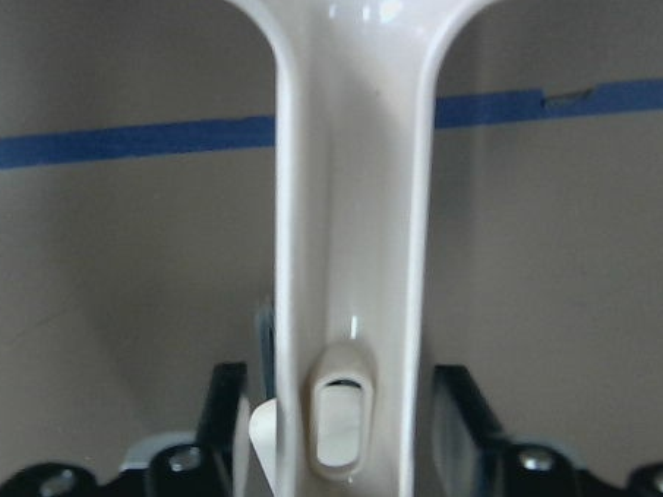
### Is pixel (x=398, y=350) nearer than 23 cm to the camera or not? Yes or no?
yes

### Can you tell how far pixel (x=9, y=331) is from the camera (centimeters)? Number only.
22

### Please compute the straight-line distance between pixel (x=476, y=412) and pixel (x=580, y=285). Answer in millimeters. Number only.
126

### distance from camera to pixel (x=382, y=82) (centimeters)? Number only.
14

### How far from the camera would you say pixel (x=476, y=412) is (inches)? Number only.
5

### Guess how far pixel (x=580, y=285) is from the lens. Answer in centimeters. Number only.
23

